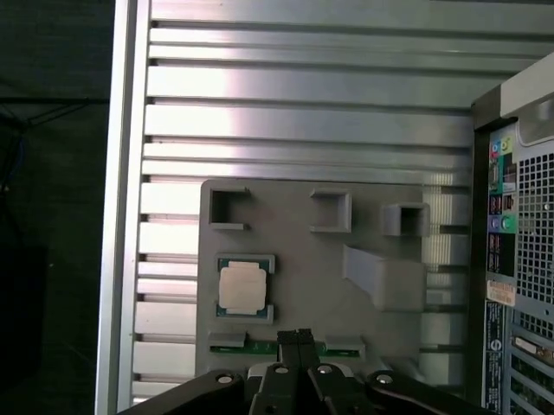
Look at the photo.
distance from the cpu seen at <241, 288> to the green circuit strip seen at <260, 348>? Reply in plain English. approx 5.8 cm
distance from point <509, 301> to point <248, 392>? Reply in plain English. approx 27.6 cm
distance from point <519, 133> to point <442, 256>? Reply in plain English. approx 13.0 cm
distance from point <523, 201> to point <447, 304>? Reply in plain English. approx 12.3 cm
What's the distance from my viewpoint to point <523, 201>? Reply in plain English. The depth is 28.0 cm.
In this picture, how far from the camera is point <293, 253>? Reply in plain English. Around 33.6 cm.
